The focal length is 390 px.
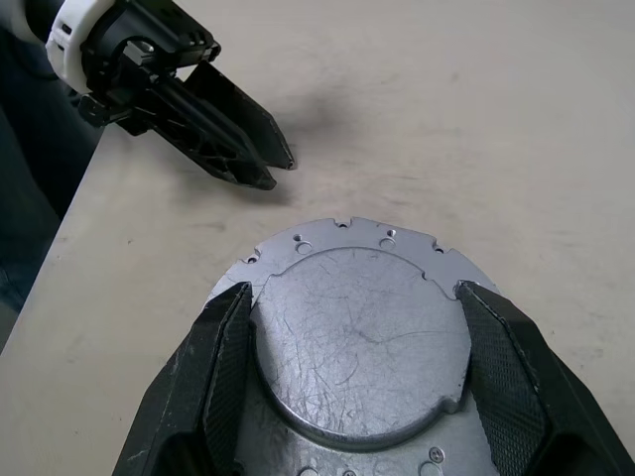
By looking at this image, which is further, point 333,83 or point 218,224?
point 333,83

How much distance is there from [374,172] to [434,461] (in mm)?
152

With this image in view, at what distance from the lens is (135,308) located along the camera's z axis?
0.162 metres

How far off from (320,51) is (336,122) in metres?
0.107

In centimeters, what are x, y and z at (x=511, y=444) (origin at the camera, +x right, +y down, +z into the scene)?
(3.7, 3.8, 7.1)

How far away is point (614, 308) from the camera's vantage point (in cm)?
14.4

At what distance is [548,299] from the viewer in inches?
5.83

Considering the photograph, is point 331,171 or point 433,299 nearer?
point 433,299

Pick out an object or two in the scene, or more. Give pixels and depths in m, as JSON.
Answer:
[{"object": "lid", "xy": [357, 347], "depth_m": 0.094}]

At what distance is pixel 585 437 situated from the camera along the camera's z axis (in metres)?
0.060

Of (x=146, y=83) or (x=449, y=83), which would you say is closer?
(x=146, y=83)

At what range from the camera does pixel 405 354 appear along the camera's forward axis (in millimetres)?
92

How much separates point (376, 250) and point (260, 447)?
0.060m

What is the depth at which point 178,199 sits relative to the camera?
0.673 ft

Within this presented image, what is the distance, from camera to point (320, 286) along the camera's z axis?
0.106 meters

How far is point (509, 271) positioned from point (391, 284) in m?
0.079

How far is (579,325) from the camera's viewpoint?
140 millimetres

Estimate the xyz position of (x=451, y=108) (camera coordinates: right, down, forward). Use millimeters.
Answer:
(86, -79, 241)
